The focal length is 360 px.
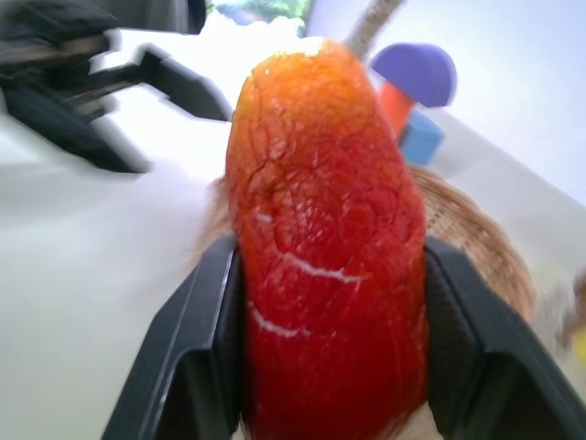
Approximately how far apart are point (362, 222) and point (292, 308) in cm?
2.0

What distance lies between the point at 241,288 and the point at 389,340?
2.9 centimetres

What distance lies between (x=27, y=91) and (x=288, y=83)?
13.8 centimetres

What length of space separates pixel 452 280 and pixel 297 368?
0.03 meters

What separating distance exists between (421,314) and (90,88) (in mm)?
206

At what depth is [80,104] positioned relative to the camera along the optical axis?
0.559 ft

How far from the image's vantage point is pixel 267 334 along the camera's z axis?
6.4 centimetres

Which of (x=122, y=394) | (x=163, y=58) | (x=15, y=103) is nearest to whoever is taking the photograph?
(x=122, y=394)

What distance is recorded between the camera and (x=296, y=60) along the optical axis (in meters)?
0.09

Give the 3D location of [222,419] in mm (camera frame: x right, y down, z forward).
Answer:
(-11, 34, 60)

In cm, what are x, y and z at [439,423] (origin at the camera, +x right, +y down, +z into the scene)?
(2.7, 3.7, 6.5)

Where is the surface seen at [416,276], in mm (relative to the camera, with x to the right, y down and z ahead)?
(24, 11, 70)

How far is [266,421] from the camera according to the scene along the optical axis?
63mm

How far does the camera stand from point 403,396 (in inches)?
2.50

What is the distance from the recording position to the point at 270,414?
0.06 metres

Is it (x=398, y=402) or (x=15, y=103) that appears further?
(x=15, y=103)

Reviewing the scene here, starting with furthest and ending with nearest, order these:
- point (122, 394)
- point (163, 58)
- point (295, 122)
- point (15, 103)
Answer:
1. point (163, 58)
2. point (15, 103)
3. point (295, 122)
4. point (122, 394)

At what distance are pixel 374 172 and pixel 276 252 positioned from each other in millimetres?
25

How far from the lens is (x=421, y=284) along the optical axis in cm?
7.1

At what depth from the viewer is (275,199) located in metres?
0.07

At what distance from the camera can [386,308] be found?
0.209ft

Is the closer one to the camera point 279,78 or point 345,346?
point 345,346
